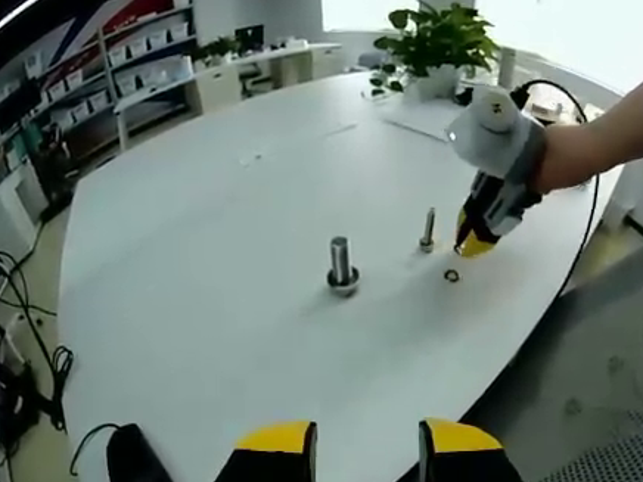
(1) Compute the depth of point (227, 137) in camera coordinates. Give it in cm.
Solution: 80.0
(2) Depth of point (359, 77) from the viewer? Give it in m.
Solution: 1.264
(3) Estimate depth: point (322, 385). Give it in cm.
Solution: 26.4
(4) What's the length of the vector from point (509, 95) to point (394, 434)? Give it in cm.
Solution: 31.1
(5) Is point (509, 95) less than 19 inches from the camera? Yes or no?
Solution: Yes.
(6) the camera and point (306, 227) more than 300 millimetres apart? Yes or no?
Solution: Yes.
